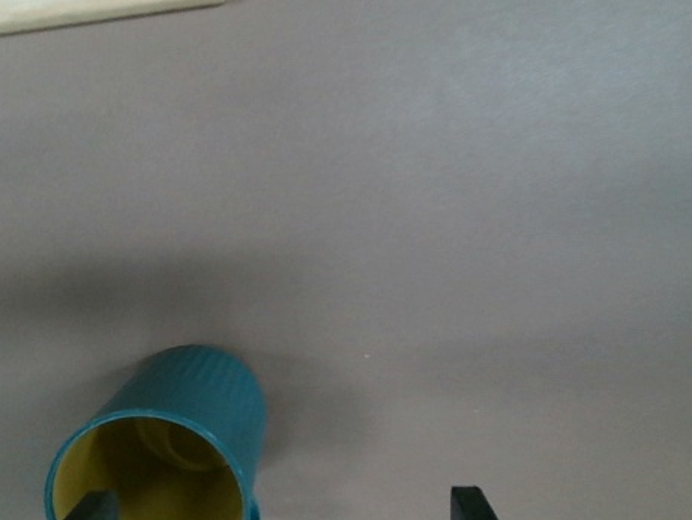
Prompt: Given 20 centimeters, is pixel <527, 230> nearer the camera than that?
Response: no

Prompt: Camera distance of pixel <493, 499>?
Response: 32.5 centimeters

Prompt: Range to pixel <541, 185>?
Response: 30.2 centimeters

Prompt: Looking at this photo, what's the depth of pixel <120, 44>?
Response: 28.5 centimeters

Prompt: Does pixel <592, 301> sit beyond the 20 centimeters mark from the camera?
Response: yes

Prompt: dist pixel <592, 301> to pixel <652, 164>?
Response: 7.5 centimeters

